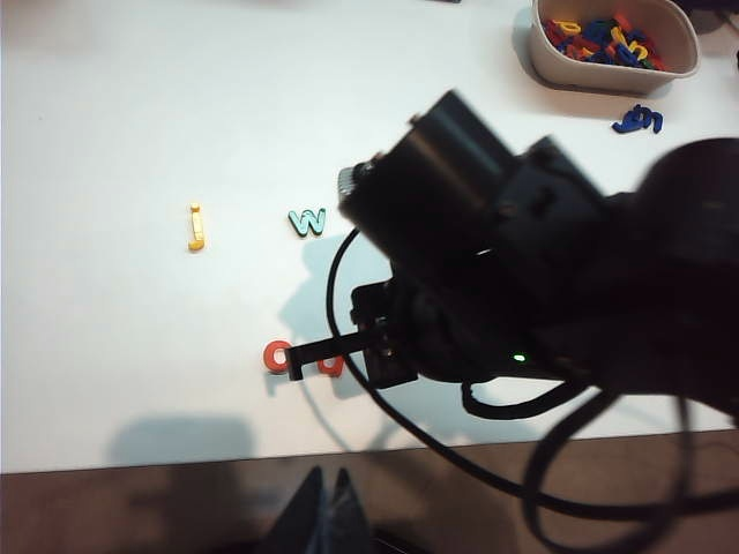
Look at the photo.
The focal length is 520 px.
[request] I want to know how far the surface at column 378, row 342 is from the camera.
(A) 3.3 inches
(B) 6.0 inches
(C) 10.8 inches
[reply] (C) 10.8 inches
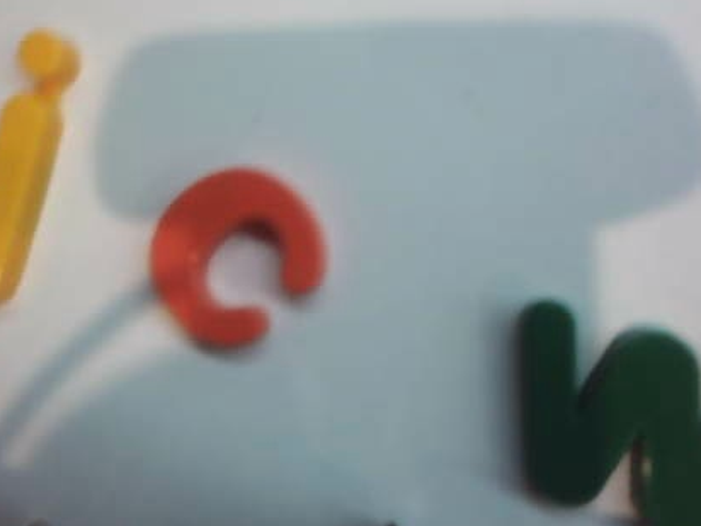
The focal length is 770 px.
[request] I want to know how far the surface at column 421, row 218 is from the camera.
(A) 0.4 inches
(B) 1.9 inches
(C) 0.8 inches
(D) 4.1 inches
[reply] (D) 4.1 inches
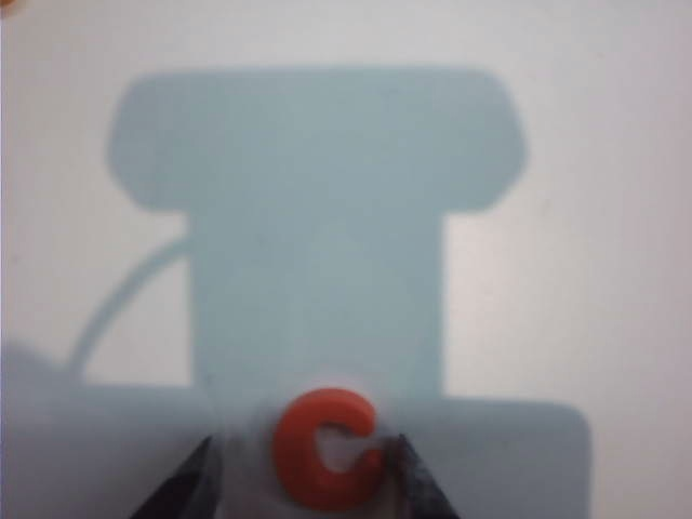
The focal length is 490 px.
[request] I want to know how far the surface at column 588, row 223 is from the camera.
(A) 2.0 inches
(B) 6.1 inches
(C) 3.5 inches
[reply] (C) 3.5 inches
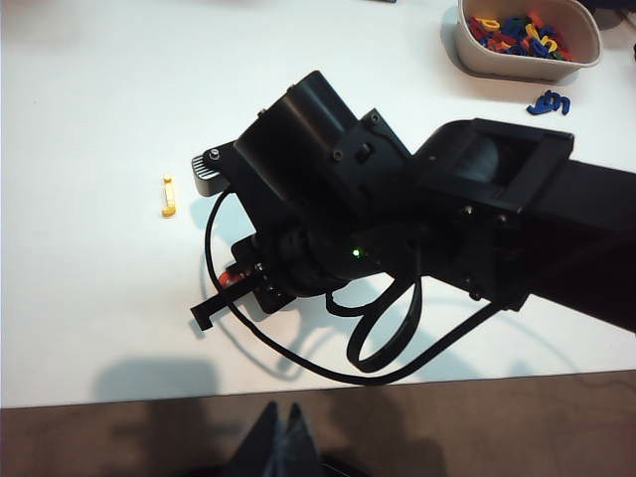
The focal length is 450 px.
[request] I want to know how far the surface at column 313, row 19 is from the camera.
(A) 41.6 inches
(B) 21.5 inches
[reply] (B) 21.5 inches
